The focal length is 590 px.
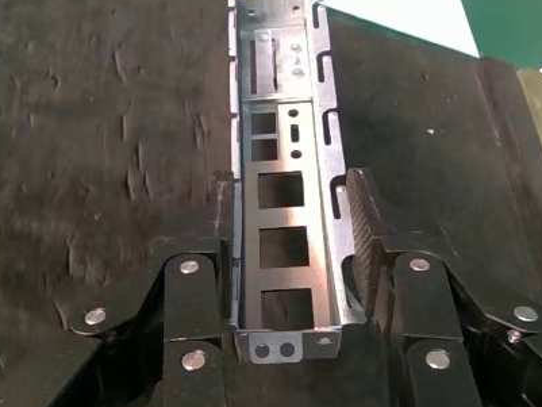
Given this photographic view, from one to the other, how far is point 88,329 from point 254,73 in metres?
0.116

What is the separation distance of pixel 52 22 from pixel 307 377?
13.5cm

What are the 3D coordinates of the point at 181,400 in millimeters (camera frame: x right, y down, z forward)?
(-13, 29, 87)

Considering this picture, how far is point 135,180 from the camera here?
175mm

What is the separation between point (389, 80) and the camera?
271 millimetres

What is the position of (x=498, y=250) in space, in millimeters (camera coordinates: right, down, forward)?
(101, 21, 265)

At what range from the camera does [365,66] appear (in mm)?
265

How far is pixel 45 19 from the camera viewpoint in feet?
0.576

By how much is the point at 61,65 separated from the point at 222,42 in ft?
0.208

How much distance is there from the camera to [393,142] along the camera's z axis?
25.6 centimetres

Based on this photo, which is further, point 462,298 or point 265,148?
point 265,148

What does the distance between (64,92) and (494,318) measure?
0.131m

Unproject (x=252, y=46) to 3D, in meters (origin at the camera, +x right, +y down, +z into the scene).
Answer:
(-0.007, -0.054, 0.201)

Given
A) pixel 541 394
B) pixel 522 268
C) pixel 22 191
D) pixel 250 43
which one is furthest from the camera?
pixel 522 268

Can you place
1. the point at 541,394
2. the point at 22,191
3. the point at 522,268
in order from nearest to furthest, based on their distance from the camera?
the point at 541,394 → the point at 22,191 → the point at 522,268

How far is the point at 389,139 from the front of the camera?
10.05 inches

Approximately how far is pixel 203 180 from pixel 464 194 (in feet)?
0.442

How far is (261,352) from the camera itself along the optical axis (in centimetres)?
15.4

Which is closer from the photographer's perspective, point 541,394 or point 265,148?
point 541,394

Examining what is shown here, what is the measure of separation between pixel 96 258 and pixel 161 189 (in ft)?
0.100

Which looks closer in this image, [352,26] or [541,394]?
[541,394]

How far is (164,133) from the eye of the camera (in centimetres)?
18.6

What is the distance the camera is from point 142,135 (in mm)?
181
